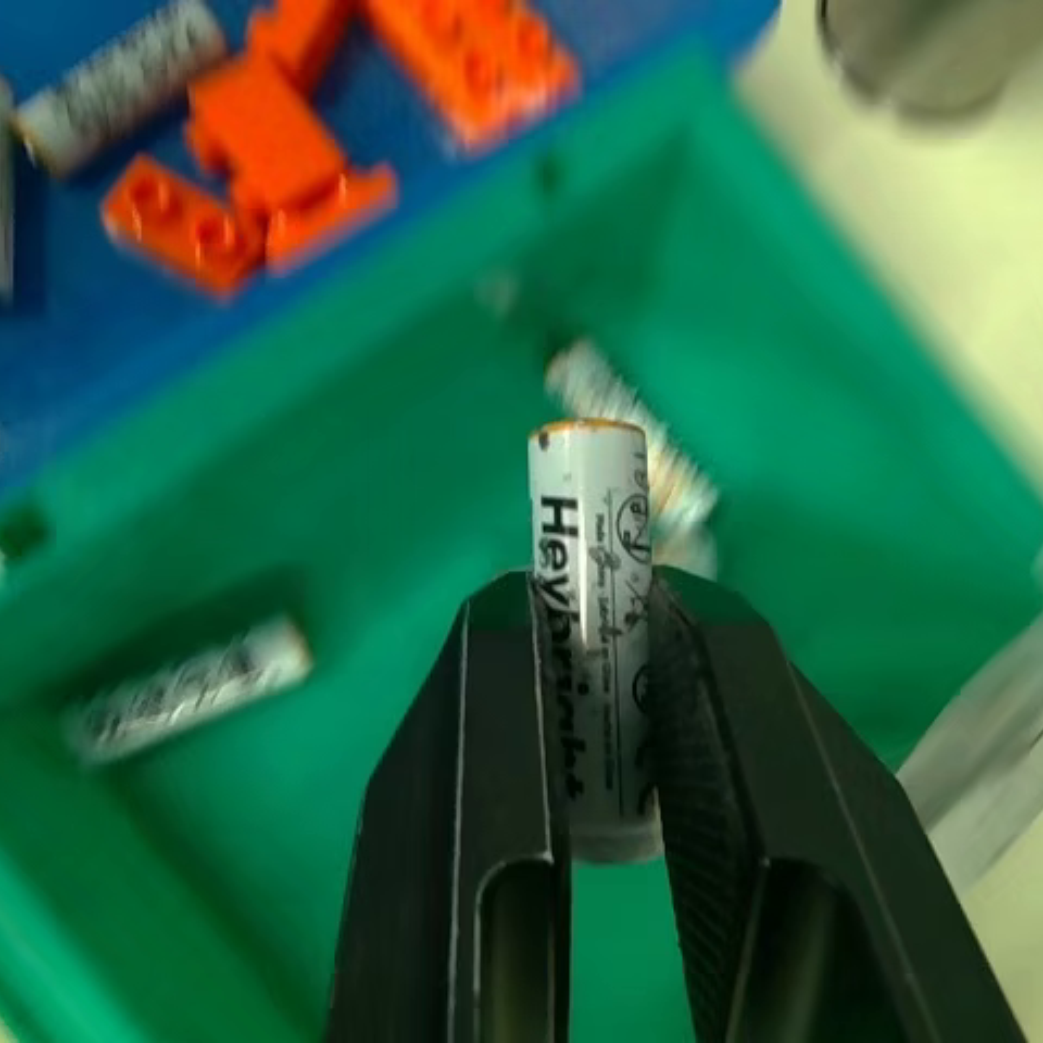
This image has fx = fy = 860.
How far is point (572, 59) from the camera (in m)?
0.201
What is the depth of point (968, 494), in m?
0.135
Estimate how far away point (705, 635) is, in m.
0.076
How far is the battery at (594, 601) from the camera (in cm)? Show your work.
Real size ≈ 4.6 cm
Edges: (586, 419), (606, 862)
Size in pixels = √((606 - 586)² + (862 - 419)²) = 443 px
Distance = focal length · real size / size in pixels = 860 · 4.6 / 443 = 8.9 cm
